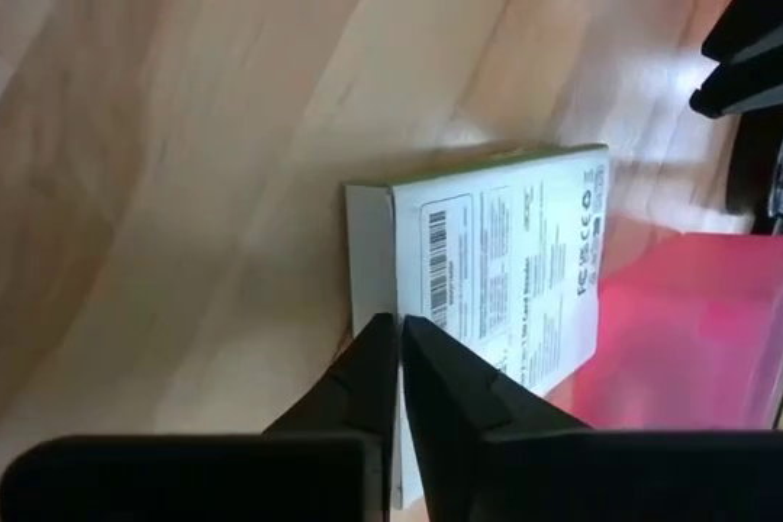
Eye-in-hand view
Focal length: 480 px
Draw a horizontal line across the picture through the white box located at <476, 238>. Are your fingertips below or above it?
Below
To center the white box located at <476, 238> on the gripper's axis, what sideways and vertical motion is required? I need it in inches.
Right 0.7 inches, up 0.8 inches
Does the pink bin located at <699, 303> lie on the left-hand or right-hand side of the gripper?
Right
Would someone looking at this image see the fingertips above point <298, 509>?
Yes
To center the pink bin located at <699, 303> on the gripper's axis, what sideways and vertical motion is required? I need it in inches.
Right 5.2 inches, down 1.2 inches
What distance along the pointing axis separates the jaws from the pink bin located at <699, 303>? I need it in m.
About 0.085 meters
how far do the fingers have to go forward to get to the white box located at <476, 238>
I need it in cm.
About 1.3 centimeters
